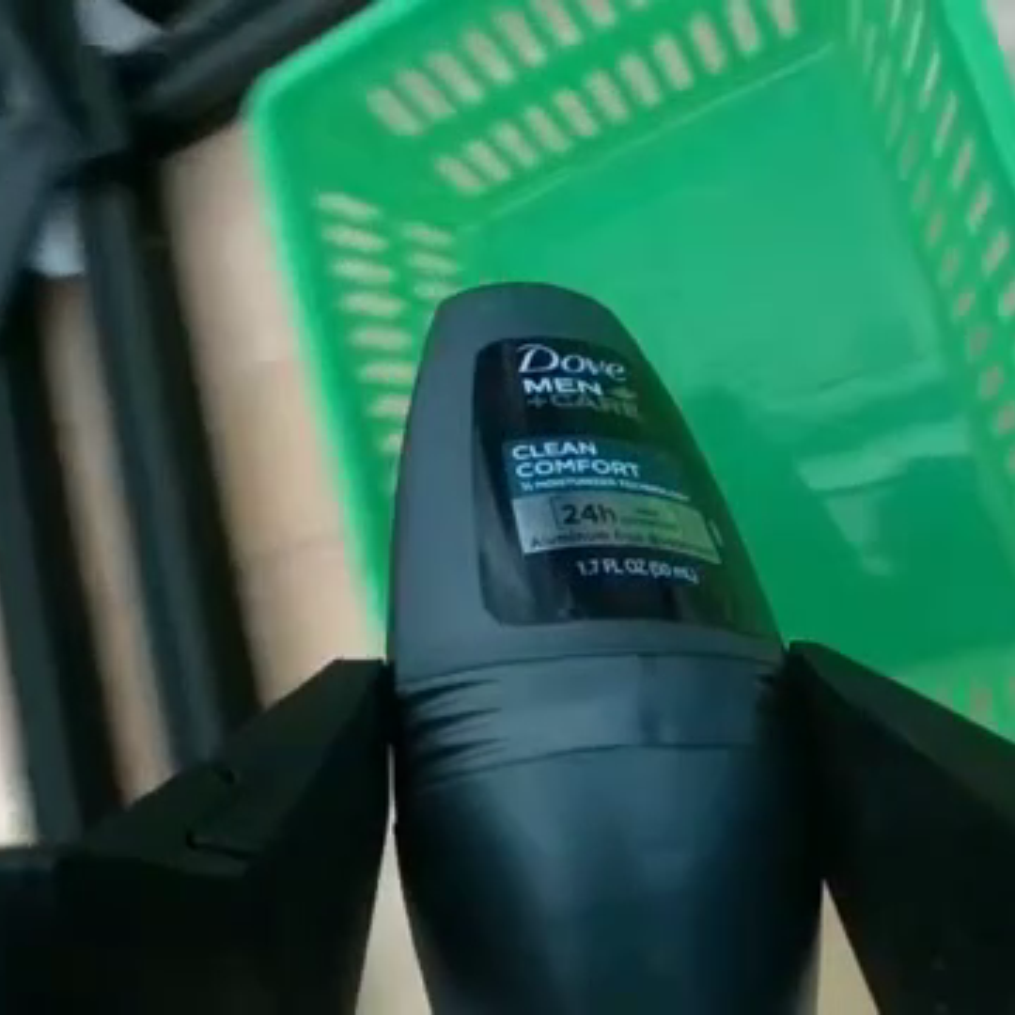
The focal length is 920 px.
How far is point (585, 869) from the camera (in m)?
0.079
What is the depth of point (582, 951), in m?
0.077
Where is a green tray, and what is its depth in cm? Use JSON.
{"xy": [742, 164], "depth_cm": 17.8}
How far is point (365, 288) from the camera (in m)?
0.167
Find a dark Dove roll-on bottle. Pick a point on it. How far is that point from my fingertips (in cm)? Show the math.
Where the fingertips would meet: at (594, 676), depth ~ 11.0 cm
Dark Dove roll-on bottle: at (599, 788), depth ~ 8.2 cm
Forward = object depth - fingertip depth = 8.2 - 11.0 = -2.8 cm
Right of the fingertips ~ -0.2 cm
Down from the fingertips ~ 0.5 cm
Distance = sqrt(forward**2 + right**2 + down**2) = sqrt((-2.8)**2 + (-0.2)**2 + 0.5**2) = 2.9 cm
